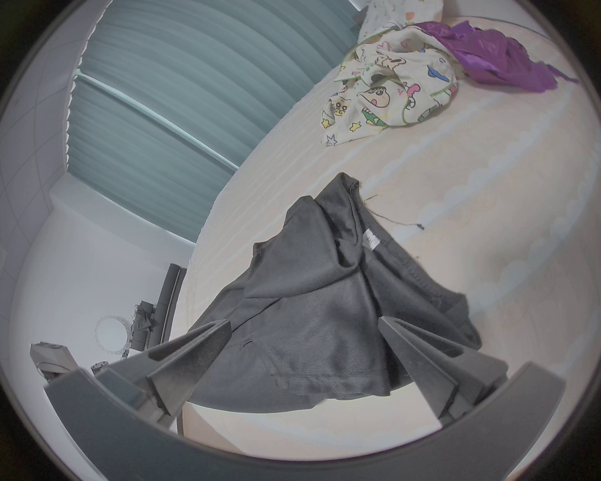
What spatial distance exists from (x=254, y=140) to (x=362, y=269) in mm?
1626

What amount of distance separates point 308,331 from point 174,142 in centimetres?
195.2

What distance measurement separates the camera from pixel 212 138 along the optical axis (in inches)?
49.99

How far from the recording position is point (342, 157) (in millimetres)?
238

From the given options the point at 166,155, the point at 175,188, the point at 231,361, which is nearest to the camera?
the point at 231,361

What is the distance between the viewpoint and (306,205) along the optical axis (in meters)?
0.211

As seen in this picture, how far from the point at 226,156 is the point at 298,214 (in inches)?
64.18

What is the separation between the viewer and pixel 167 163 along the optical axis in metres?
1.340

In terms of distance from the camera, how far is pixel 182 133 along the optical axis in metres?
1.153

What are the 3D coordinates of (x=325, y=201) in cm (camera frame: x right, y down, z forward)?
(3.2, -4.9, 20.1)

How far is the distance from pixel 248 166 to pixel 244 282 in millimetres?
841

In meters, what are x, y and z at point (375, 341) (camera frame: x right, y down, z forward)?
(0.052, 0.069, 0.095)

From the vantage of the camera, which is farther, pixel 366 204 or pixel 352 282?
pixel 366 204

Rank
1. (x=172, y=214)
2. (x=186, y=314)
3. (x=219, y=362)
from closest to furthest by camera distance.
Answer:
1. (x=219, y=362)
2. (x=186, y=314)
3. (x=172, y=214)

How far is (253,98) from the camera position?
105.3 cm

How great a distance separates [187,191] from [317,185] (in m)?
2.024

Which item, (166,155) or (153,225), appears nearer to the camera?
(166,155)

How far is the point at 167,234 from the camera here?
6.837ft

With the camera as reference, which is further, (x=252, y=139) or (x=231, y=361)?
(x=252, y=139)

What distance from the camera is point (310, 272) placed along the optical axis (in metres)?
0.158

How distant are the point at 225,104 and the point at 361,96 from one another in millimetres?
1491

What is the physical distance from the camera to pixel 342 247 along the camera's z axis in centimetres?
15.0

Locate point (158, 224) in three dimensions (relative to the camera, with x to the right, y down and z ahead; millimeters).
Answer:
(-2129, -238, 1960)
